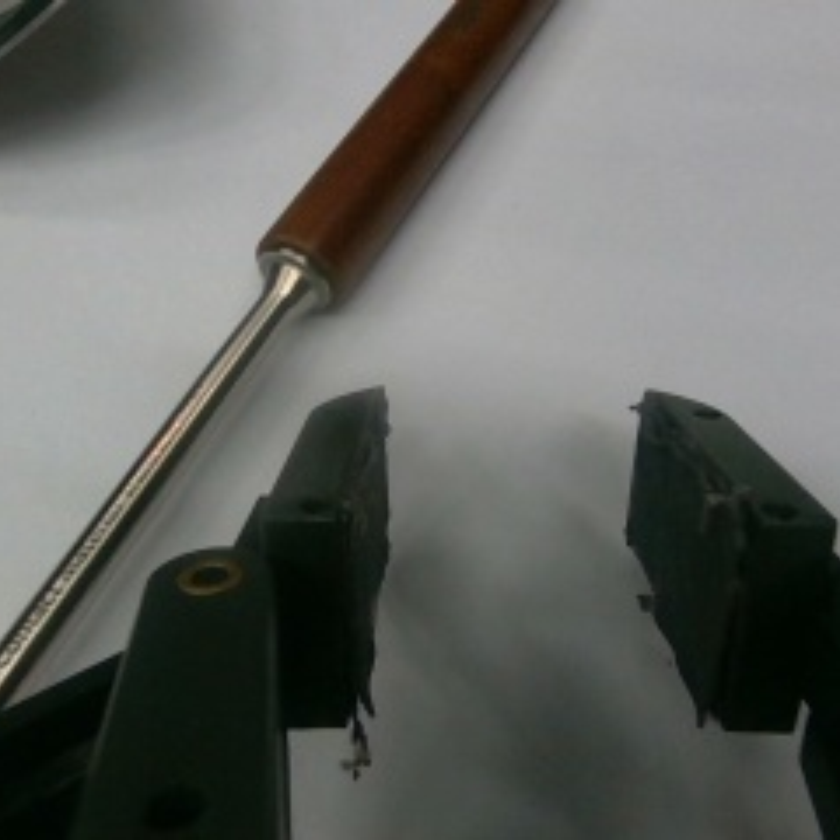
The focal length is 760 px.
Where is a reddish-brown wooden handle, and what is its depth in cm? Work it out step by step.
Pixel: (330, 232)
Endpoints: (371, 106), (443, 156)
Apparent size = √((443 - 371)² + (156 - 106)²) = 88 px
Physical size ≈ 1.9 cm
Depth = focal length × physical size / apparent size = 760 × 1.9 / 88 = 16.4 cm
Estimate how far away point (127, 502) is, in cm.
13.3
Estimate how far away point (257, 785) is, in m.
0.050
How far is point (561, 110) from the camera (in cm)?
19.1
